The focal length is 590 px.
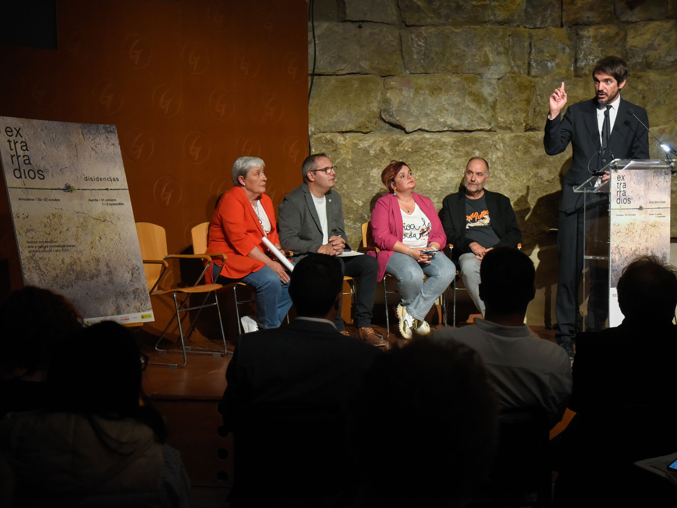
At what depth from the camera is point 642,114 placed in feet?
12.0

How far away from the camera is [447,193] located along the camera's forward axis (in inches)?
190

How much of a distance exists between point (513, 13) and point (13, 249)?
13.2 ft

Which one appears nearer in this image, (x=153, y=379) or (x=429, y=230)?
(x=153, y=379)

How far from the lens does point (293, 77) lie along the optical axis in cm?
459

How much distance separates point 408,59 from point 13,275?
3258mm

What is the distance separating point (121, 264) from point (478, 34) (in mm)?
3283

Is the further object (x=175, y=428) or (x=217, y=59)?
(x=217, y=59)

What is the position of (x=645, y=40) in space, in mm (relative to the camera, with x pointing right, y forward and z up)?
(2446, 4654, 1699)

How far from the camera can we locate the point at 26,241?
2.98 m

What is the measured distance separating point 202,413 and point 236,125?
92.3 inches

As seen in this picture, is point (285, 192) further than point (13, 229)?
Yes

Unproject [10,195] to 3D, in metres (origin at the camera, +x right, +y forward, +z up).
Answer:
(-1.64, 2.96, 0.29)

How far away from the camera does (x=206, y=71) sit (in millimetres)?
4166

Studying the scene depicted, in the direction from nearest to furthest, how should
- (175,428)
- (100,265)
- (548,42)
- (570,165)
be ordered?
(175,428), (100,265), (570,165), (548,42)

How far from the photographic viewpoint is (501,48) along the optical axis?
15.5ft

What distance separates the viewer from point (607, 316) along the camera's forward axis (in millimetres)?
3237

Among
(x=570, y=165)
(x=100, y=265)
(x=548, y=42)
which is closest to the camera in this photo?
(x=100, y=265)

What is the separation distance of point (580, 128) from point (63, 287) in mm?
3154

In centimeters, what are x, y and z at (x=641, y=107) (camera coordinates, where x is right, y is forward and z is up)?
(195, 375, 94)

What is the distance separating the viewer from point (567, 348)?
11.8 ft

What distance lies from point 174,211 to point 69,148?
0.98 metres

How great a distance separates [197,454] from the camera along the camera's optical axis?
8.51ft
